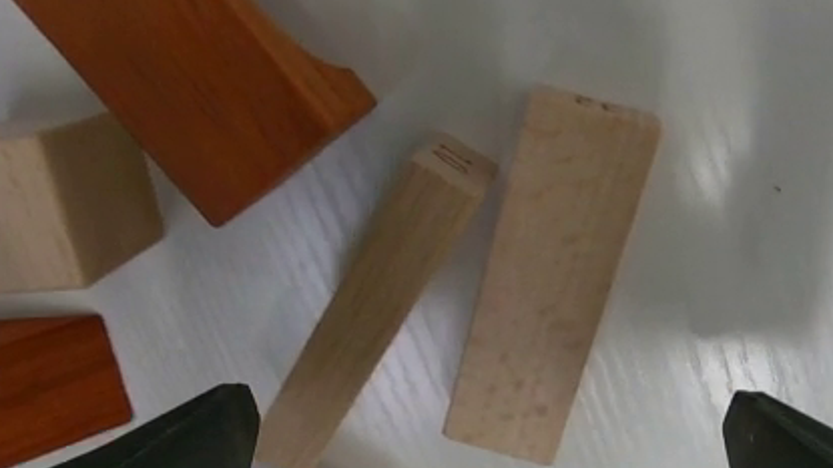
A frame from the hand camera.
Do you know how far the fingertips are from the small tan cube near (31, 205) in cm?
The distance from the fingertips to the small tan cube near (31, 205) is 9.0 cm.
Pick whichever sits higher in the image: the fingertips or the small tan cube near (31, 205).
The small tan cube near (31, 205) is higher in the image.
